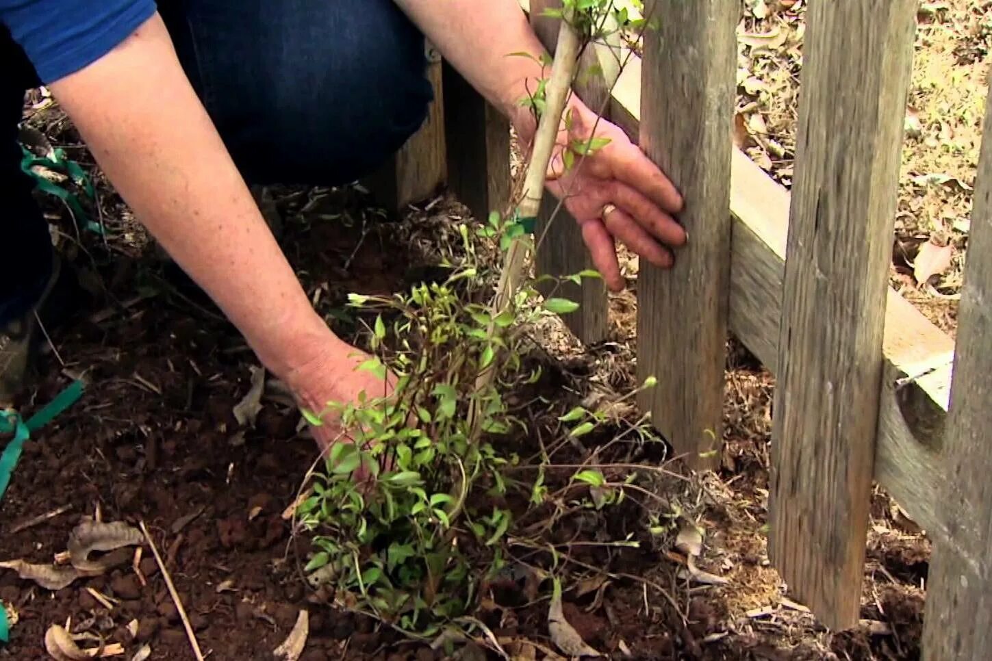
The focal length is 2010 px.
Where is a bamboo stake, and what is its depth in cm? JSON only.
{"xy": [539, 157], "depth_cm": 185.7}
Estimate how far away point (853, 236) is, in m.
1.763
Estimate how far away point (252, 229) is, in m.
1.965
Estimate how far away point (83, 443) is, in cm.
225.8
